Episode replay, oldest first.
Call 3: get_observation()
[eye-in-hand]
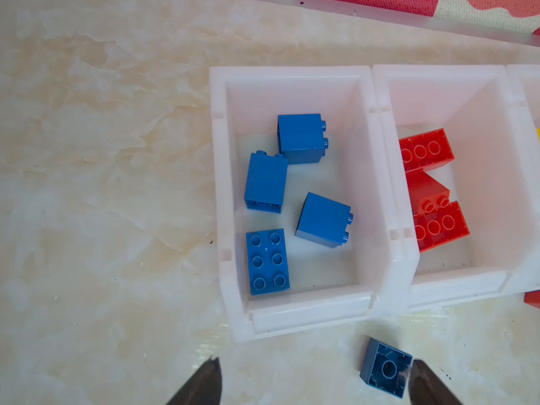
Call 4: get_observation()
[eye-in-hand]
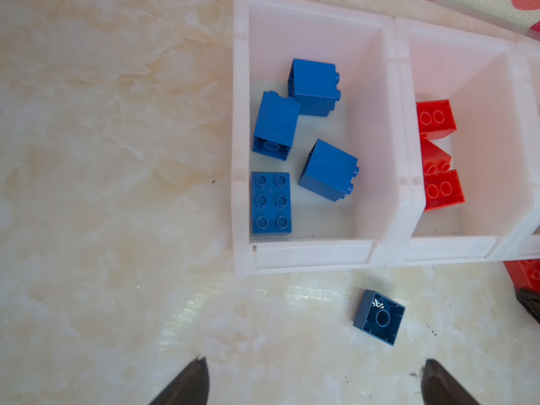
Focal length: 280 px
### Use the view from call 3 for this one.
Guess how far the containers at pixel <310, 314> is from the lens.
20.1 cm.

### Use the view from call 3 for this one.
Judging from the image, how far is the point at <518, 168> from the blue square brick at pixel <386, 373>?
18.8 cm.

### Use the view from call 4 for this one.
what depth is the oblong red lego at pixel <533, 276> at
23.6 cm.

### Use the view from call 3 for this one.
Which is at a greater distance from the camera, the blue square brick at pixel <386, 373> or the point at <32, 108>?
The point at <32, 108>.

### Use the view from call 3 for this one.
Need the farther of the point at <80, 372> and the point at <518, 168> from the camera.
The point at <80, 372>.

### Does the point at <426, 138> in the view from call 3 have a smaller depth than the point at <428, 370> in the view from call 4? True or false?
False.

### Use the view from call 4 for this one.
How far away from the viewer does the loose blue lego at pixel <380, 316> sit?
22.3 cm.

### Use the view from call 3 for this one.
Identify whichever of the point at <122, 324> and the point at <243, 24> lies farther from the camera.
The point at <243, 24>.

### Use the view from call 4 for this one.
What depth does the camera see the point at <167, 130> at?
25.5 cm.

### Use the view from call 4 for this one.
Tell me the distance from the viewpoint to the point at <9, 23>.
26.0 cm.

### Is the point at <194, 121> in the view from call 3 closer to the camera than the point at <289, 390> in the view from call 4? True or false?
False.

